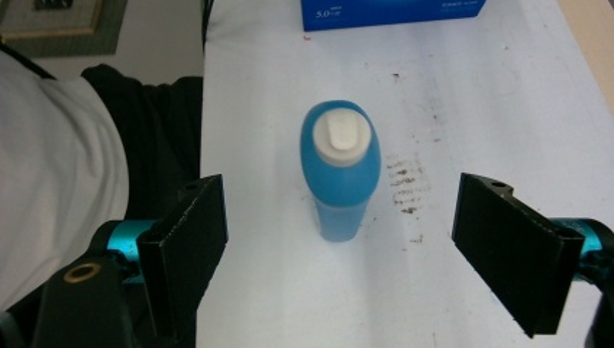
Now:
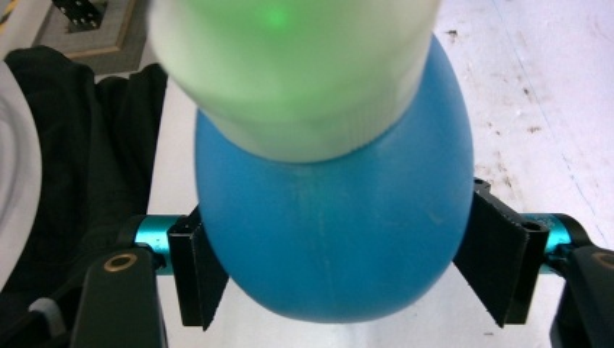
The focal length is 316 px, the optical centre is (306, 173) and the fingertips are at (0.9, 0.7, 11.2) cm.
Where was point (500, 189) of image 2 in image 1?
[415, 174]
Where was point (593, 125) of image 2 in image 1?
[466, 138]
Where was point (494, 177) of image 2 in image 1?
[413, 167]
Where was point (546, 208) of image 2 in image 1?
[439, 185]
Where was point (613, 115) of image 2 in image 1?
[478, 133]
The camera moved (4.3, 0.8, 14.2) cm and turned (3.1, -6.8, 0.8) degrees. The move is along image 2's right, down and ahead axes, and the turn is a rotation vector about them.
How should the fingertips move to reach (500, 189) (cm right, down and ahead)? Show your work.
Same point in image 1: (415, 174)
Lens distortion: small
Without the rotation = (415, 174) rotated by (-3.1, 6.8, -0.8) degrees = (459, 190)
Shift in x = 459 - 500 = -41 px
Pixels from centre = 459 - 306 = 153 px
Depth = (focal length · move right - pixels from centre · move ahead) / shift = (316 · 4.3 - 153 · 14.2) / (-41) = (1358.8 - 2172.6) / (-41) = -813.8 / (-41) = 19.8 cm
Right of the camera = (x - centre x) · depth / focal length = (500 - 306) · 19.8 / 316 = 12.2 cm
Down from the camera = (y - centre y) · depth / focal length = (189 - 173) · 19.8 / 316 = 1.0 cm
From the fingertips = (right, down, depth) - fingertips = (12.2, 1.0, 19.8) - (0.9, 0.7, 11.2) = (11.3, 0.3, 8.6) cm
Is that point where the fingertips would close? no
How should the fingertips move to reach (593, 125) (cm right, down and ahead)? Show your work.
Same point in image 1: (466, 138)
Lens distortion: small
Without the rotation = (466, 138) rotated by (-3.1, 6.8, -0.8) degrees = (515, 151)
Shift in x = 515 - 593 = -78 px
Pixels from centre = 515 - 306 = 209 px
Depth = (focal length · move right - pixels from centre · move ahead) / shift = (316 · 4.3 - 209 · 14.2) / (-78) = (1358.8 - 2967.8) / (-78) = -1609 / (-78) = 20.6 cm
Right of the camera ≈ 18.9 cm
Down from the camera ≈ -3.2 cm
From the fingertips = (right, down, depth) - fingertips = (18.9, -3.2, 20.6) - (0.9, 0.7, 11.2) = (18.0, -3.9, 9.4) cm
Is that point where the fingertips would close? no
